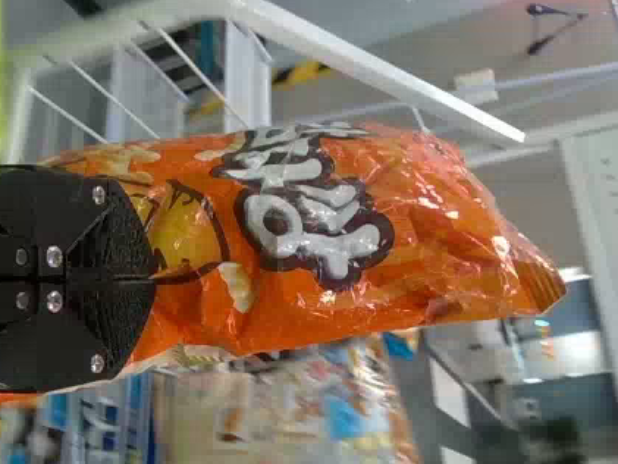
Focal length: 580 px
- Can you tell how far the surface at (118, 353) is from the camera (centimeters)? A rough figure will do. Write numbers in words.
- sixteen centimetres
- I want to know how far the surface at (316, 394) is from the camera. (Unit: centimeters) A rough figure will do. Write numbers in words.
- forty-four centimetres
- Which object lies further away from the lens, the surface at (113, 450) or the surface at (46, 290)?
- the surface at (113, 450)
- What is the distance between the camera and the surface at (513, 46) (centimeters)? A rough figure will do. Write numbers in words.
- one hundred eighty-six centimetres
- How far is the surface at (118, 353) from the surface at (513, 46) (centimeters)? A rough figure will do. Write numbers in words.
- one hundred ninety-five centimetres
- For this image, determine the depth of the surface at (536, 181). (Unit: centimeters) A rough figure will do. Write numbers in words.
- one hundred seventy-one centimetres
